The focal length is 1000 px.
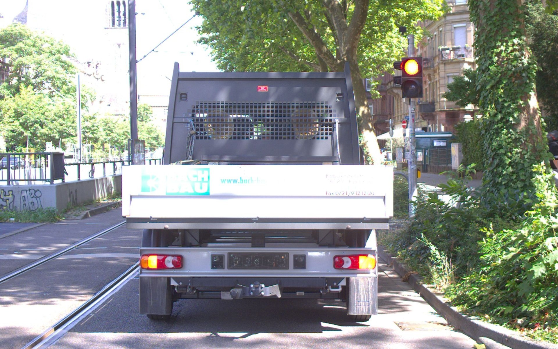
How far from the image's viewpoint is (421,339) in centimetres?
807

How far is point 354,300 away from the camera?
871 centimetres

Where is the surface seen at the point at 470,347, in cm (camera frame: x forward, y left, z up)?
(784, -153, -138)

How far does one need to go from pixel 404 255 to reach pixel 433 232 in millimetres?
754

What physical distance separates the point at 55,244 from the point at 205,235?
28.2 feet

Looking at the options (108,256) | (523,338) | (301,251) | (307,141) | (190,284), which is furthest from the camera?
(108,256)

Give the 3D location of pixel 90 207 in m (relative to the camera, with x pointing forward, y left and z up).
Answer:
(23.67, 4.44, -0.86)

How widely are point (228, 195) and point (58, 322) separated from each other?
90.4 inches

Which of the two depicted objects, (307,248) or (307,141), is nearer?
(307,248)

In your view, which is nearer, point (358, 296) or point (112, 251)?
point (358, 296)

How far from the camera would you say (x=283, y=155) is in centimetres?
1003

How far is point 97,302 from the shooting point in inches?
400

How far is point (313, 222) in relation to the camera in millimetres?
7605

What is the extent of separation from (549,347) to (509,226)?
131 inches

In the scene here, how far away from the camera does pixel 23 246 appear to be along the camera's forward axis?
16.1 meters

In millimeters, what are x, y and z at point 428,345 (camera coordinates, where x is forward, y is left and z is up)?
(7979, -1210, -1386)

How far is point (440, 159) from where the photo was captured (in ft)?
200

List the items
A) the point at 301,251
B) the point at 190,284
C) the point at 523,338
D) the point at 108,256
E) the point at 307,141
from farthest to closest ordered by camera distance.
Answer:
1. the point at 108,256
2. the point at 307,141
3. the point at 301,251
4. the point at 190,284
5. the point at 523,338

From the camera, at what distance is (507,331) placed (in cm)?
788

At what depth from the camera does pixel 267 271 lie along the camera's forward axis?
8.11 meters

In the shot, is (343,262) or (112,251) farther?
(112,251)

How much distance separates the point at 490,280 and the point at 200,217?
283cm

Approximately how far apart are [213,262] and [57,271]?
5.17 meters
